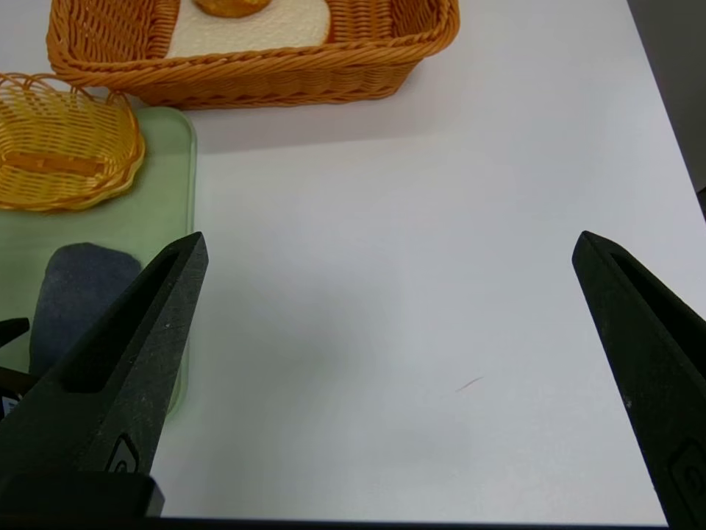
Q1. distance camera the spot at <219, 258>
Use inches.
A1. 14.6

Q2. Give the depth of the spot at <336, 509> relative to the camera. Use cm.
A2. 30.7

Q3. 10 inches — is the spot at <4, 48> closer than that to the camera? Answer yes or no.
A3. No

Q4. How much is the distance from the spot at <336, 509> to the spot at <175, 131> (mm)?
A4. 325

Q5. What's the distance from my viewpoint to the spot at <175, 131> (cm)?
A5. 41.0

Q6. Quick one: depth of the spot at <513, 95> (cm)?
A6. 42.2

